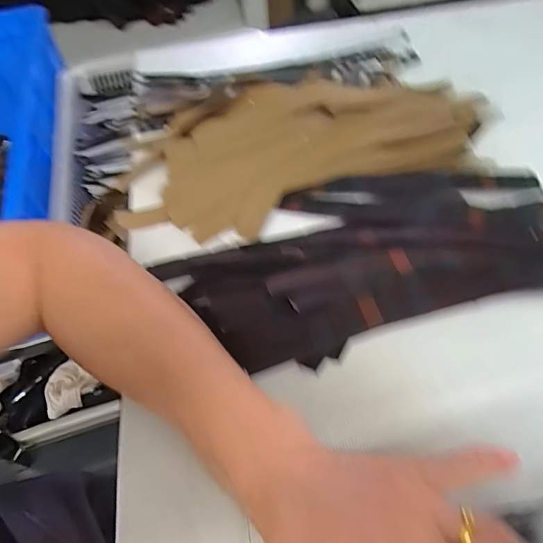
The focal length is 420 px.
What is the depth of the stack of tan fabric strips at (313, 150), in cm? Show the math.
Edges: (120, 225), (476, 97)
Real size ≈ 32.5 cm
Size in pixels = sqrt((476 - 120)^2 + (225 - 97)^2) = 378 px
Distance = focal length * real size / size in pixels = 420 * 32.5 / 378 = 36.1 cm
